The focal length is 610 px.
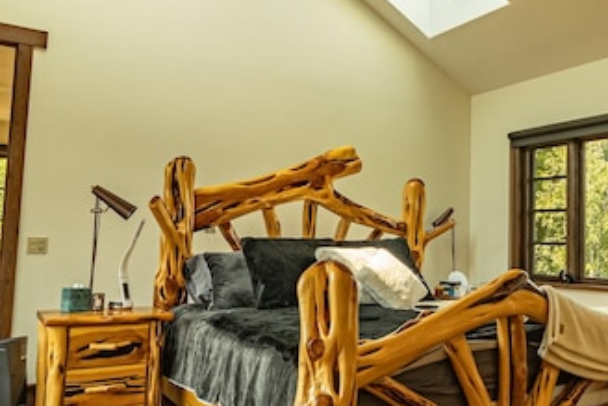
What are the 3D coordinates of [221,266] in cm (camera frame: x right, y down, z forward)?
(-47, 38, 379)

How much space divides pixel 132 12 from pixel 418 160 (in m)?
2.58

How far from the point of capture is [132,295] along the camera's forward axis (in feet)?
14.3

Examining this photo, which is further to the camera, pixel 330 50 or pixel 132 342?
pixel 330 50

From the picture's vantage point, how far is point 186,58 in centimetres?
462

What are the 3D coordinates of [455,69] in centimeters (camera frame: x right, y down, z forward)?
(143, -126, 555)

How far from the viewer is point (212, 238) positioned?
15.1ft

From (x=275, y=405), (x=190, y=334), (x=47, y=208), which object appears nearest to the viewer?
(x=275, y=405)

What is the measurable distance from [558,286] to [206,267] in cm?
284

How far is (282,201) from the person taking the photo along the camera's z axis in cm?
427

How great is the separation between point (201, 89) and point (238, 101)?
0.92 feet

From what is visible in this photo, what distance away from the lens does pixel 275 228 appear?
4.49 m

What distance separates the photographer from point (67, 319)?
319cm

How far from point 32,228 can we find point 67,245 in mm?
217

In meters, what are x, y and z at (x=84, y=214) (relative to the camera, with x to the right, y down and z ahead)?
(-1.37, 0.07, 4.23)

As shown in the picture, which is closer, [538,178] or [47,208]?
[47,208]

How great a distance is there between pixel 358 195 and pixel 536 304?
286 centimetres

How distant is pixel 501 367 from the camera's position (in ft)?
7.64

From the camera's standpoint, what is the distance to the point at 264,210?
440cm

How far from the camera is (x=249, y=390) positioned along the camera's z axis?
2.45 meters

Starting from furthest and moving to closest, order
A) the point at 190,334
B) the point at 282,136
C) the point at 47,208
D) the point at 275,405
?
the point at 282,136 > the point at 47,208 > the point at 190,334 > the point at 275,405

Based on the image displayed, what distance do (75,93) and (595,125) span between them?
376 cm

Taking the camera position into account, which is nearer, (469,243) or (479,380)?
(479,380)
